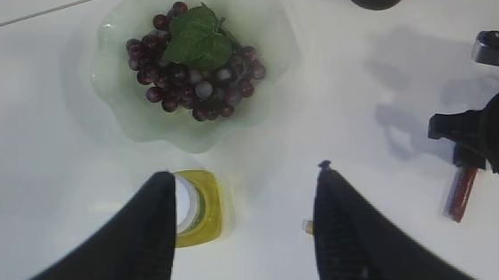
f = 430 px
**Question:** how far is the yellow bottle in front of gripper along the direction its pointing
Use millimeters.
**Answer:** approximately 168 mm

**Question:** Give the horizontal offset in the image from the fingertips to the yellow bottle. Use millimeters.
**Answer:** left by 27 mm

